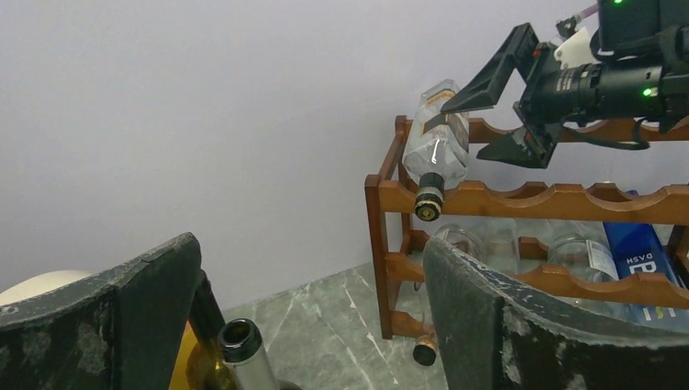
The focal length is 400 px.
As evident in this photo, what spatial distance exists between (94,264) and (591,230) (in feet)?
2.668

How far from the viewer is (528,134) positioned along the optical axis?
17.58 inches

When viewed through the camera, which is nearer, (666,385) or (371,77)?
(666,385)

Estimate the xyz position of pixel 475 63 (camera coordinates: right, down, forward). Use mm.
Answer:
(218, -220, 674)

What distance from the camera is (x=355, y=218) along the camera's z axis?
2.354 feet

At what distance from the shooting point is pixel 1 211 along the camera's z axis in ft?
1.714

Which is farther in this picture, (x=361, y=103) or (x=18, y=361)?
(x=361, y=103)

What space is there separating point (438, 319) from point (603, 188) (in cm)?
58.6

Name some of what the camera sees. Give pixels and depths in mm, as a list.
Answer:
- foil-necked bottle (246,364): 261 mm

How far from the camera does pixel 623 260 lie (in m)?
0.593

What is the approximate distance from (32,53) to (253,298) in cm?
48.8

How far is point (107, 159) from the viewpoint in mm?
543

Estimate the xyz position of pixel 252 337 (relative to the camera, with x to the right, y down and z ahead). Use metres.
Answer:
(-0.061, 0.094, 0.261)

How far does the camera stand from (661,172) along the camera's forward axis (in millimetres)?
799

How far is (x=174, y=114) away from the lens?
550 mm

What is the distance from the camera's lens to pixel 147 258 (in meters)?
0.111

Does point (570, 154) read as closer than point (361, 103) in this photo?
No

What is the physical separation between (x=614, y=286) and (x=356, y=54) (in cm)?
45.1
